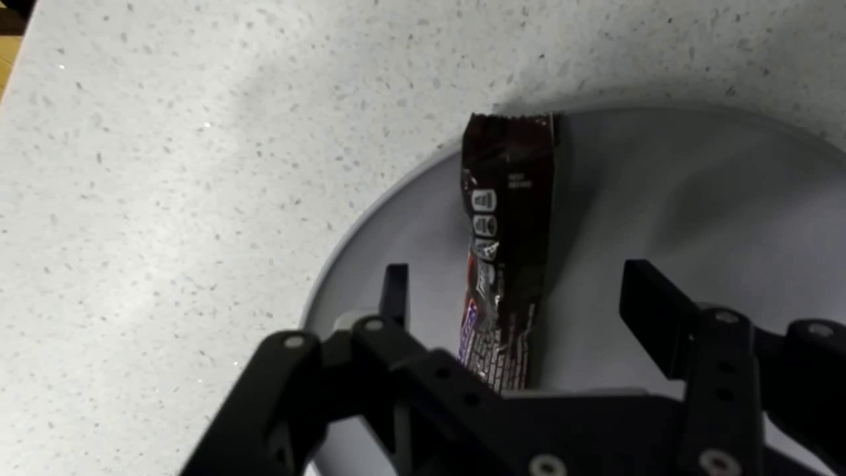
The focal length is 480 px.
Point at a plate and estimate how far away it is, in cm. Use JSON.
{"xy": [595, 350], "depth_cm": 21.1}
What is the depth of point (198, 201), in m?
0.198
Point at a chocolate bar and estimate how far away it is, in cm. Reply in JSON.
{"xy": [509, 258], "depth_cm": 16.1}
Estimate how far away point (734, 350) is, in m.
0.098
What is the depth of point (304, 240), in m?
0.202
